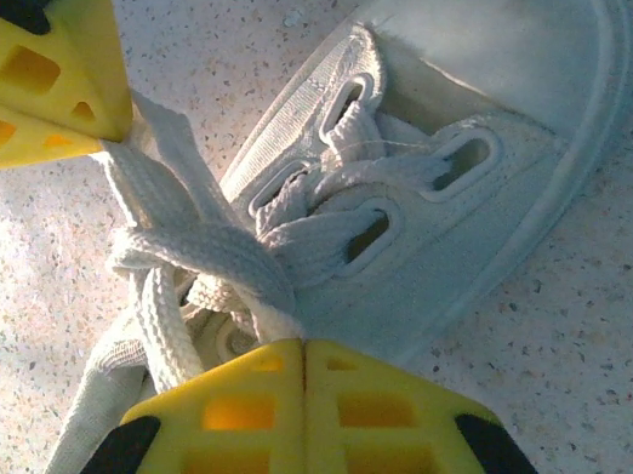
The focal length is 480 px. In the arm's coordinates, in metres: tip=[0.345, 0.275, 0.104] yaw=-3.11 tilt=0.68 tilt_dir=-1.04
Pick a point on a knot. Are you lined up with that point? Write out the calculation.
Knot: pixel (200, 249)
Going straight down, the gripper lands at: (347, 337)
Gap right in the image ≈ -0.019 m
Gap up in the image ≈ 0.023 m
Image right, in the arm's axes = (cos(yaw), sin(yaw)) = (cos(-3.11), sin(-3.11)) = (-1.000, -0.032)
Image up, in the arm's axes = (-sin(yaw), cos(yaw)) = (0.032, -1.000)
Move = gap right · image right + gap up · image up = -0.019 · (-1.000, -0.032) + 0.023 · (0.032, -1.000) = (0.020, -0.022) m
Goal = tip + move = (0.345, 0.275) + (0.020, -0.022) = (0.365, 0.253) m
Length of the move = √(0.020² + (-0.022)²) = 0.030 m
Lined up (within 0.02 m)? 0.030 ≥ 0.02, so no
